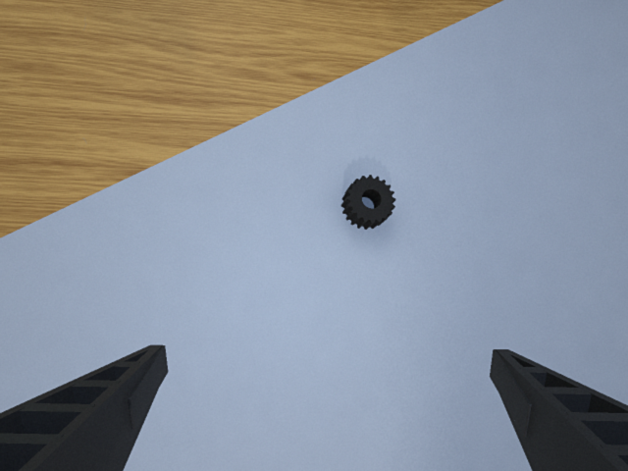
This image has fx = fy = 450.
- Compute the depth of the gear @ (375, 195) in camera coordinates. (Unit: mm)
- I'd say 292 millimeters.
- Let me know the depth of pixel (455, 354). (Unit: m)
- It's roughly 0.286 meters from the lens.
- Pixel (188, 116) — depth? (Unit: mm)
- The depth is 295 millimeters.
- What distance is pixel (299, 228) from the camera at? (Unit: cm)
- I'd estimate 28.9 centimeters.
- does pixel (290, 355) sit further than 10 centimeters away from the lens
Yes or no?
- yes
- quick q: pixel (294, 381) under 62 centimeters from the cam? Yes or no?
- yes
